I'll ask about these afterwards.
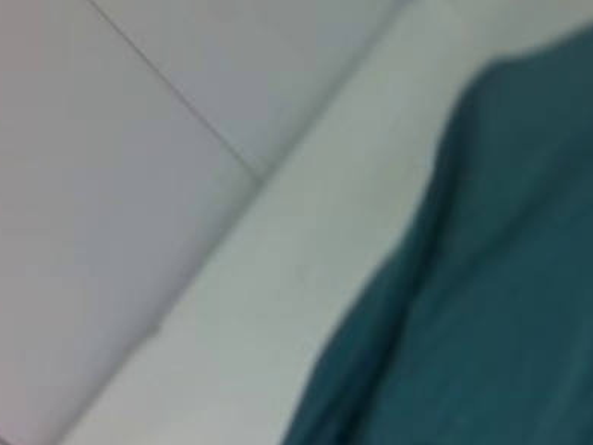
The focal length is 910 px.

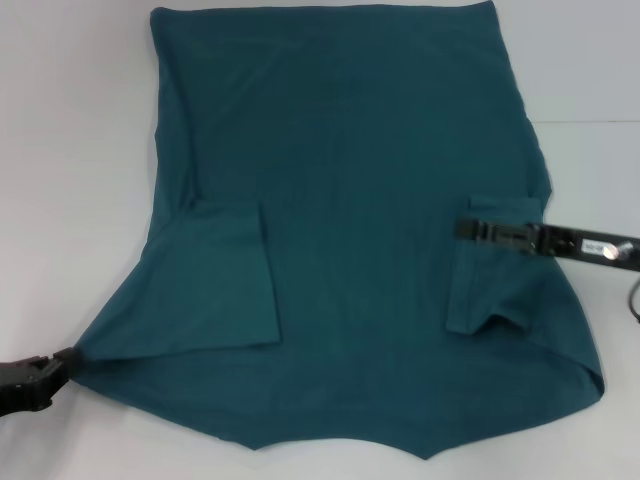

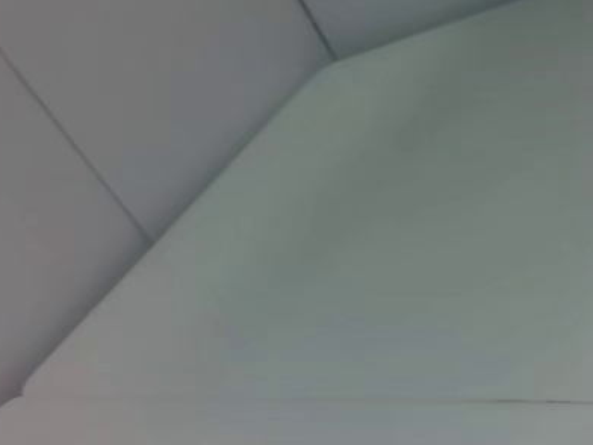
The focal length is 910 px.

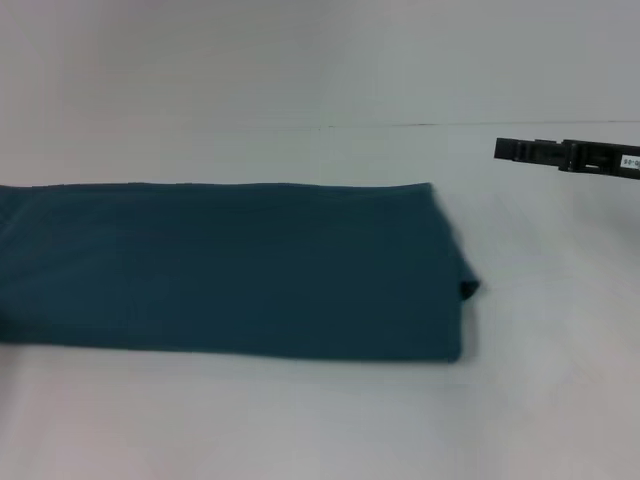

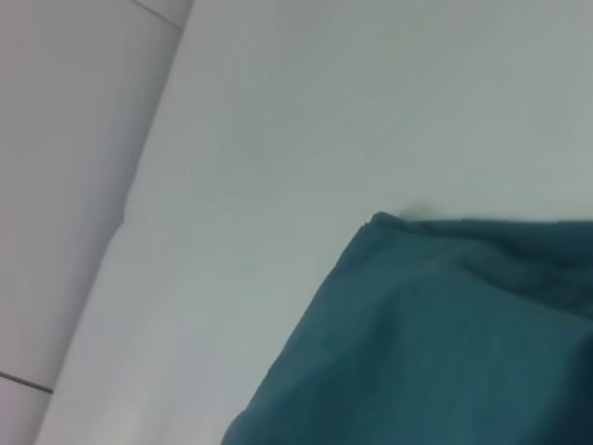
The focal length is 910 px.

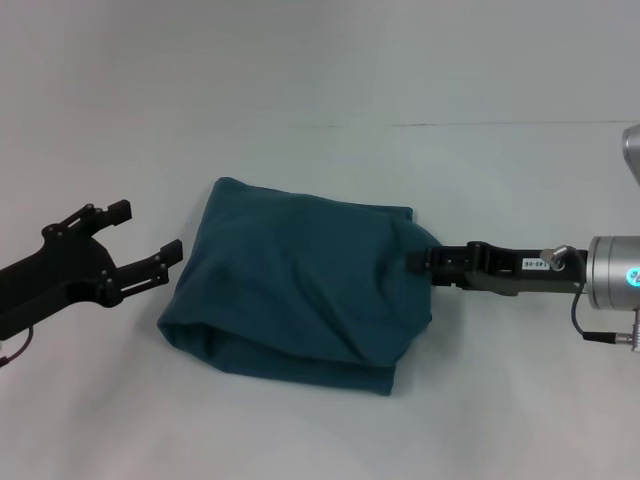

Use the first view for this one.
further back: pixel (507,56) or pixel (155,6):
Pixel (155,6)
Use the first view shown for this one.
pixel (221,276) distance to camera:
35 inches
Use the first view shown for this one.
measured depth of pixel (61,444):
34 inches
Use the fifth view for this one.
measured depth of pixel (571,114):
14 inches
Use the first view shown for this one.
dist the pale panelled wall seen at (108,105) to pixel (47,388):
11 inches
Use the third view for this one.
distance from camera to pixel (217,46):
44 inches
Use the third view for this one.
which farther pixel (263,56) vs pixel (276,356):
Pixel (263,56)
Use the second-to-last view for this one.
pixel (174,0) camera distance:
38 inches
